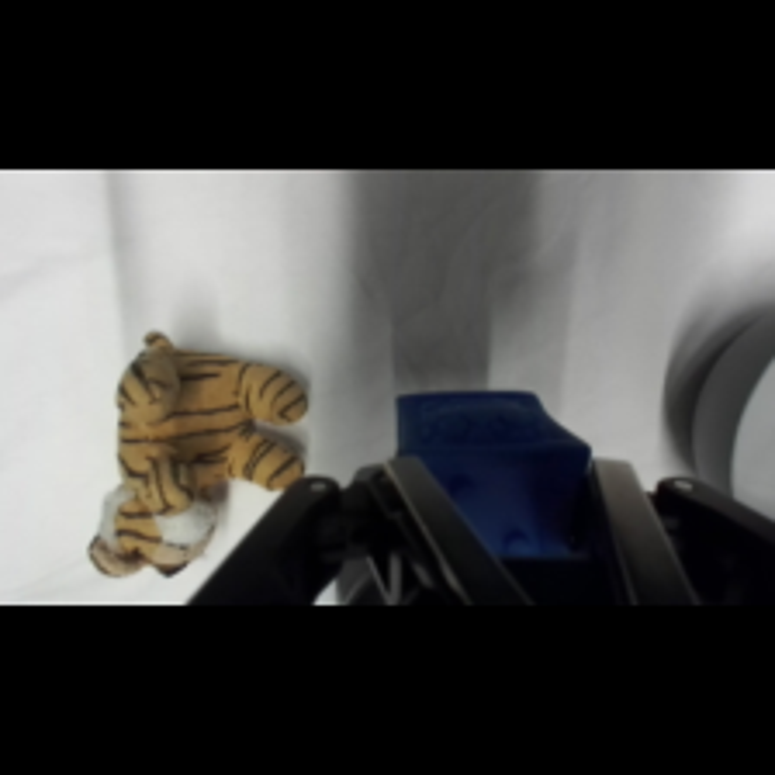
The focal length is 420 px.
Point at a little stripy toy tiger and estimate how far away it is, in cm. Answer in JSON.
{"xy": [188, 430], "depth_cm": 21.5}
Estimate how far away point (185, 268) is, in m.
0.240
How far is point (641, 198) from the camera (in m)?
0.239
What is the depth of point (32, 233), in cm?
23.4
